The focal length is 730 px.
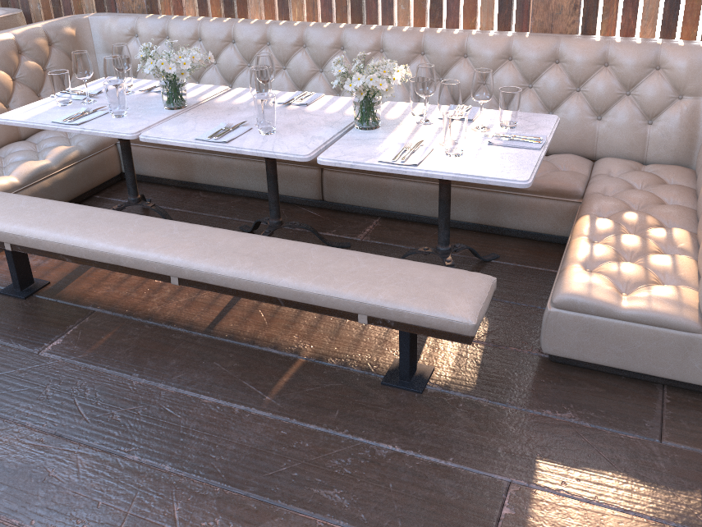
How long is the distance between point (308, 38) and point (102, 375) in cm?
229

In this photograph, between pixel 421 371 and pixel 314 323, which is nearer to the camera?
pixel 421 371

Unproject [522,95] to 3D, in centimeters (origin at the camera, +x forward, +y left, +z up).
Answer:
(369, -89, 87)

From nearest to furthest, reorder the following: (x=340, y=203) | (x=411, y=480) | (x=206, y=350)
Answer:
(x=411, y=480), (x=206, y=350), (x=340, y=203)

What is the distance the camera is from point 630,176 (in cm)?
336

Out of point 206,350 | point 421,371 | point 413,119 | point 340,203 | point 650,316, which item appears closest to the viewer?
point 650,316

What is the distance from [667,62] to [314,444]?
97.5 inches

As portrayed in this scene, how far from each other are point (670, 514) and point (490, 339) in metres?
0.91

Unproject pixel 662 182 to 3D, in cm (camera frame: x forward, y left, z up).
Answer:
(332, -144, 37)

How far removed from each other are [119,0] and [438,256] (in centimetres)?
291

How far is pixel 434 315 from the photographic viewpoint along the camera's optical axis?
226 centimetres

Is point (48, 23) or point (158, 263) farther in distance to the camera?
point (48, 23)

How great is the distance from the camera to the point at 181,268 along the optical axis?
260 cm

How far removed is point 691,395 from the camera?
2.47m

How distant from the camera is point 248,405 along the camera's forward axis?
2512 mm

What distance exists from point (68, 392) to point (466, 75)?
2447 millimetres

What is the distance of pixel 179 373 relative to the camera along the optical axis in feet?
8.79

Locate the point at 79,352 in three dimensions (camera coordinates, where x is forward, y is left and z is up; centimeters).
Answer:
(281, 103, -34)

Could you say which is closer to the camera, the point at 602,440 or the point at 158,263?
the point at 602,440

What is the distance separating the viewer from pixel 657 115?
347 cm

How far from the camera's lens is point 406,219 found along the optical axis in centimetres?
372

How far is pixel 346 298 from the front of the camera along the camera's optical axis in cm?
237

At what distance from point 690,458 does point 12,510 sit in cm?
198
